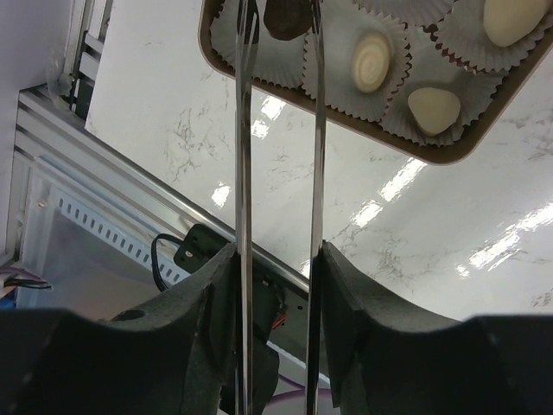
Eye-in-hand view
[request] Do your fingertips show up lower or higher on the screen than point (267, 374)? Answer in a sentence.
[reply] The fingertips are higher in the frame.
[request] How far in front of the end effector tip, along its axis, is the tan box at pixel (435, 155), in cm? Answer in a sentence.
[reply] Measured along the approach axis, the fingertips are short of the tan box at pixel (435, 155) by 8.7 cm.
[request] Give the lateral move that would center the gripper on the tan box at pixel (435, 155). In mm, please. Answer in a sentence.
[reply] In the left-right direction, the tan box at pixel (435, 155) is displaced from the claw by 102 mm to the right.
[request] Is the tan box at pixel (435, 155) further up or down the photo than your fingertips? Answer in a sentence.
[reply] In the photo, the tan box at pixel (435, 155) appears further up.
